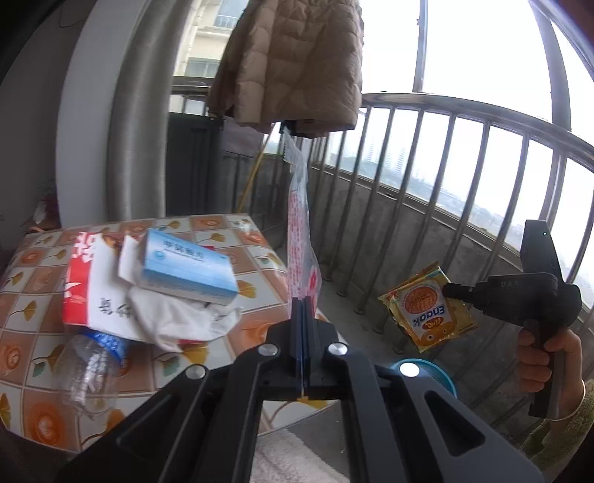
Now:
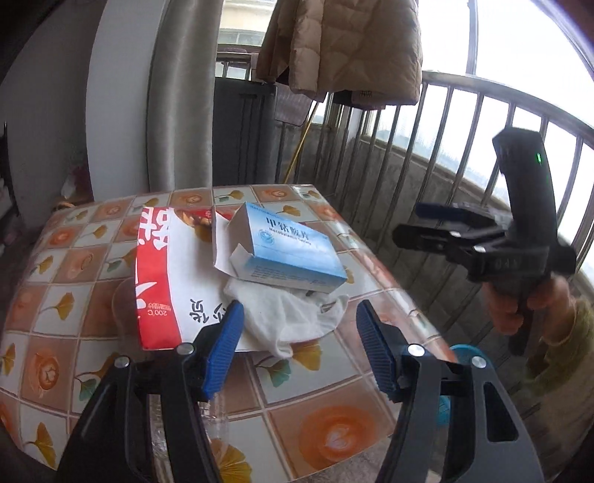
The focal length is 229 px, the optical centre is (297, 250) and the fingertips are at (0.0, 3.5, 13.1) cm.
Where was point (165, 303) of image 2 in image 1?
[82, 297]
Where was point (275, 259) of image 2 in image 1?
[163, 271]
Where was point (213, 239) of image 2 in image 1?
[120, 255]
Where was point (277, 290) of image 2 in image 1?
[168, 297]
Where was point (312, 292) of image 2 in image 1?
[209, 304]
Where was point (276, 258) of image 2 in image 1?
[163, 271]
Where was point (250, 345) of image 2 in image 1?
[142, 337]
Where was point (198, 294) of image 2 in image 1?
[109, 295]
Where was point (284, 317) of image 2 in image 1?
[170, 318]
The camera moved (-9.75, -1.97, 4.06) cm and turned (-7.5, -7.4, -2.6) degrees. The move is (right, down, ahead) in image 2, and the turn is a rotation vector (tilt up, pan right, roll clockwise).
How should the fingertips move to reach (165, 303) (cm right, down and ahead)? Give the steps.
Match in image 1: (82, 297)
Lens distortion: too large to triangulate
Depth ≈ 13.1 cm
Right of the camera ≈ -8.8 cm
Down from the camera ≈ 3.6 cm
Offset = (right, down, depth) - fingertips = (-8.8, 3.6, 13.1) - (0.0, 3.5, 13.1) = (-8.8, 0.1, 0.0) cm
Would the fingertips close on that exact spot? no
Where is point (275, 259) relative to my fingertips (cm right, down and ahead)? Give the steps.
Match in image 1: (163, 271)
Lens distortion: too large to triangulate
Depth ≈ 18.9 cm
Right of the camera = (x - centre x) × depth / focal length = (275 - 297) × 18.9 / 229 = -1.8 cm
Down from the camera = (y - centre y) × depth / focal length = (259 - 250) × 18.9 / 229 = 0.7 cm
Offset = (right, down, depth) - fingertips = (-1.8, 0.7, 18.9) - (0.0, 3.5, 13.1) = (-1.8, -2.8, 5.8) cm
Would the fingertips close on that exact spot? no
